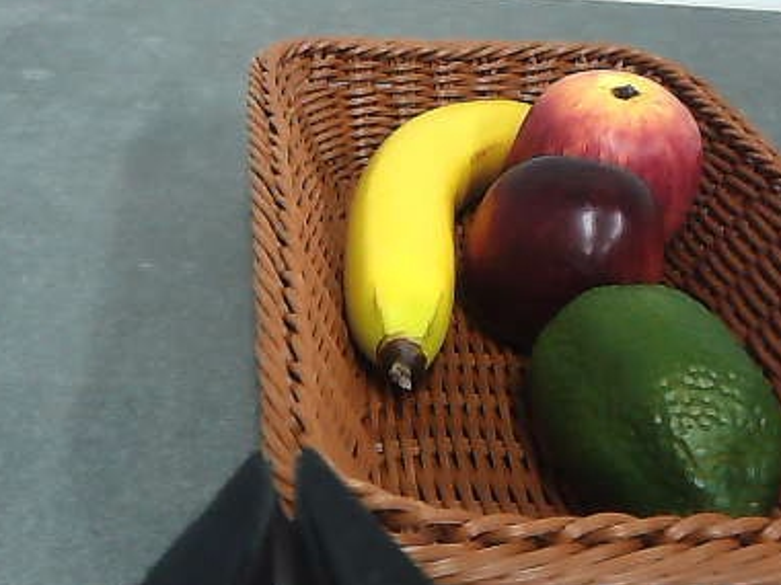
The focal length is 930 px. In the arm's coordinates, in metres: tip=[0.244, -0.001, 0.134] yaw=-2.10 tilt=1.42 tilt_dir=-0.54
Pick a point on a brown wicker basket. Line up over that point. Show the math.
Brown wicker basket: at (292, 294)
Where the gripper would land: below the image
Gap right in the image ≈ 0.003 m
Gap up in the image ≈ 0.124 m
Image right, in the arm's axes = (cos(yaw), sin(yaw)) = (cos(-2.10), sin(-2.10)) = (-0.505, -0.863)
Image up, in the arm's axes = (-sin(yaw), cos(yaw)) = (0.863, -0.505)
Move = gap right * image right + gap up * image up = 0.003 * (-0.505, -0.863) + 0.124 * (0.863, -0.505) = (0.105, -0.065) m
New position = tip + move = (0.244, -0.001) + (0.105, -0.065) = (0.349, -0.066) m
Distance to move = sqrt(0.105^2 + (-0.065)^2) = 0.123 m
Lined up before the move (within 0.02 m)? 0.123 >= 0.02, so no
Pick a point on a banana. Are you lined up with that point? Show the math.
Banana: at (410, 230)
Where the gripper would land: below the image
Gap right in the image ≈ 0.043 m
Gap up in the image ≈ 0.184 m
Image right, in the arm's axes = (cos(yaw), sin(yaw)) = (cos(-2.10), sin(-2.10)) = (-0.505, -0.863)
Image up, in the arm's axes = (-sin(yaw), cos(yaw)) = (0.863, -0.505)
Move = gap right * image right + gap up * image up = 0.043 * (-0.505, -0.863) + 0.184 * (0.863, -0.505) = (0.137, -0.130) m
New position = tip + move = (0.244, -0.001) + (0.137, -0.130) = (0.381, -0.131) m
Distance to move = sqrt(0.137^2 + (-0.130)^2) = 0.189 m
Lined up (within 0.02 m)? 0.189 >= 0.02, so no
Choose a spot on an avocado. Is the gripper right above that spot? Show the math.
Avocado: at (654, 399)
Where the gripper would land: below the image
Gap right in the image ≈ 0.094 m
Gap up in the image ≈ 0.094 m
Image right, in the arm's axes = (cos(yaw), sin(yaw)) = (cos(-2.10), sin(-2.10)) = (-0.505, -0.863)
Image up, in the arm's axes = (-sin(yaw), cos(yaw)) = (0.863, -0.505)
Move = gap right * image right + gap up * image up = 0.094 * (-0.505, -0.863) + 0.094 * (0.863, -0.505) = (0.034, -0.129) m
New position = tip + move = (0.244, -0.001) + (0.034, -0.129) = (0.278, -0.130) m
Distance to move = sqrt(0.034^2 + (-0.129)^2) = 0.133 m
Lined up (within 0.02 m)? 0.133 >= 0.02, so no
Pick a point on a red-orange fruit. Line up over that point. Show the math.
Red-orange fruit: at (613, 126)
Where the gripper would land: below the image
Gap right in the image ≈ 0.117 m
Gap up in the image ≈ 0.219 m
Image right, in the arm's axes = (cos(yaw), sin(yaw)) = (cos(-2.10), sin(-2.10)) = (-0.505, -0.863)
Image up, in the arm's axes = (-sin(yaw), cos(yaw)) = (0.863, -0.505)
Move = gap right * image right + gap up * image up = 0.117 * (-0.505, -0.863) + 0.219 * (0.863, -0.505) = (0.130, -0.212) m
New position = tip + move = (0.244, -0.001) + (0.130, -0.212) = (0.374, -0.213) m
Distance to move = sqrt(0.130^2 + (-0.212)^2) = 0.249 m
Lined up before the move (within 0.02 m)? 0.249 >= 0.02, so no
